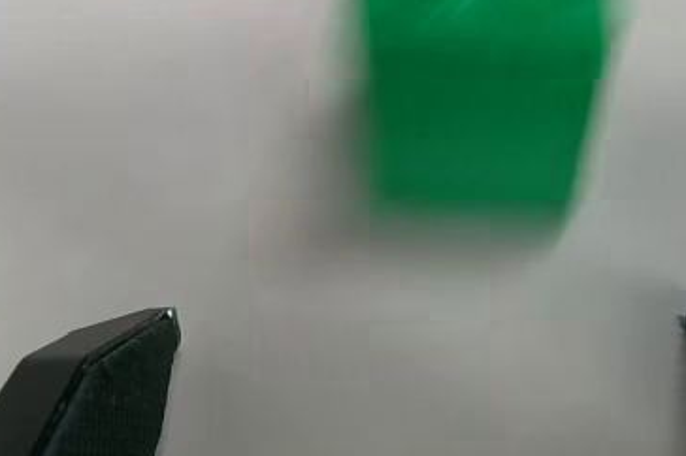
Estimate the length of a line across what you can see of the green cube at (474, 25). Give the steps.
Real span ≈ 2.8 cm
Edges: (358, 16), (612, 37)
Span in pixels = √((612 - 358)² + (37 - 16)²) = 255 px
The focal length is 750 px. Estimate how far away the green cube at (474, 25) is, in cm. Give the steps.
Depth = focal length · real span / span in pixels = 750 · 2.8 / 255 = 8.2 cm
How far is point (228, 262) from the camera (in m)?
0.104
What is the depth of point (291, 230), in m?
0.105
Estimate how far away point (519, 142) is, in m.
0.095
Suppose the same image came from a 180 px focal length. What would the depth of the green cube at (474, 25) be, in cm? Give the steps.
Depth = focal length · real span / span in pixels = 180 · 2.8 / 255 = 2.0 cm
